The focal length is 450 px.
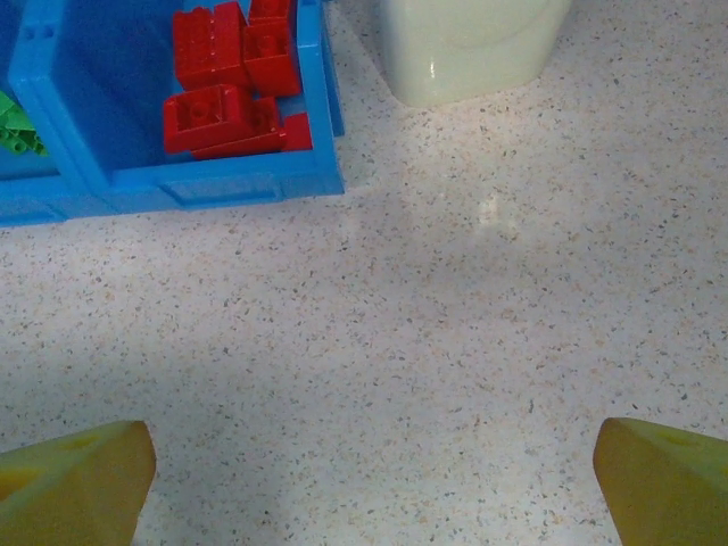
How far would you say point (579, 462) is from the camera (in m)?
0.25

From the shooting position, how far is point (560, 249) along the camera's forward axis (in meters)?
0.29

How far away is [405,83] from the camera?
0.31m

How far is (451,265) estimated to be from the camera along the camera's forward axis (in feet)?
0.95

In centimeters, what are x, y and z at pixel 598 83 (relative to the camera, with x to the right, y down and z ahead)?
(17.0, -14.1, 32.1)

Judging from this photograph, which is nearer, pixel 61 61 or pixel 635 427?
pixel 635 427

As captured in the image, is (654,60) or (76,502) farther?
(654,60)

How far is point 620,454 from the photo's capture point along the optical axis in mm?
85

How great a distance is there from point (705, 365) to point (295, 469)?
248 millimetres

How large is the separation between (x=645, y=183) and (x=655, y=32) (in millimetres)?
130

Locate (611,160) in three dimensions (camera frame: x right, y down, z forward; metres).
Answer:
(0.168, -0.080, 0.302)

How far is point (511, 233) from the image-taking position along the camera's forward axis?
0.963ft

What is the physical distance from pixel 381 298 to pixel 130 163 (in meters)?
0.19

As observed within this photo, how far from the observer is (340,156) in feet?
1.06

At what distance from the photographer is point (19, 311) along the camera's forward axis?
31.2cm

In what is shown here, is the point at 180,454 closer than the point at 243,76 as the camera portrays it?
Yes

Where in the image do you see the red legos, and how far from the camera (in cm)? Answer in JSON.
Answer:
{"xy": [229, 80], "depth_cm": 32.4}

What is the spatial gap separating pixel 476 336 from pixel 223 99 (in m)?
0.22
